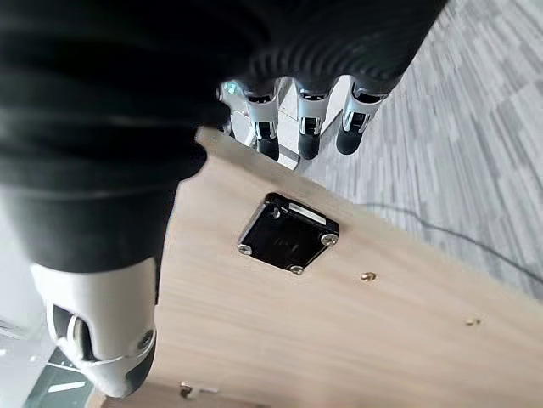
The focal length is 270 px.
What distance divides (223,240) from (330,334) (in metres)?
0.152

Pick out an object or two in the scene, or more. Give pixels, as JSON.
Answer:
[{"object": "black latch plate", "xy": [288, 235]}]

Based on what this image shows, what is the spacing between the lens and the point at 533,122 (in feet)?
2.677

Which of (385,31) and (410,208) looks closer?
(385,31)

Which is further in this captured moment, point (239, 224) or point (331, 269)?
point (331, 269)

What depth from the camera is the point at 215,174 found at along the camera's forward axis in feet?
0.443

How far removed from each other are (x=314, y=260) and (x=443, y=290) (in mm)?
96

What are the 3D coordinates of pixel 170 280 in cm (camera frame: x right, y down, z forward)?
(-6.6, 4.9, 20.4)

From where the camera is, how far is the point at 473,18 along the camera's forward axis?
1215 mm

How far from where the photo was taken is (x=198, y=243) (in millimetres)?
169

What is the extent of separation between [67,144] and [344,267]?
0.164 metres

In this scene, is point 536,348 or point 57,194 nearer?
point 57,194

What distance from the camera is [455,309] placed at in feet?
0.656

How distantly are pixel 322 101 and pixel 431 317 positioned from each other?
7.39 inches

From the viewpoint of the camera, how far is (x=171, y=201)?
62 mm

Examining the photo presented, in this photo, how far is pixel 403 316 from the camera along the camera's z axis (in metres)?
0.211

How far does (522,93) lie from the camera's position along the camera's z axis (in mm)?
883

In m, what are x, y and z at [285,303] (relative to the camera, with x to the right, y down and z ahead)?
(0.022, 0.068, 0.212)
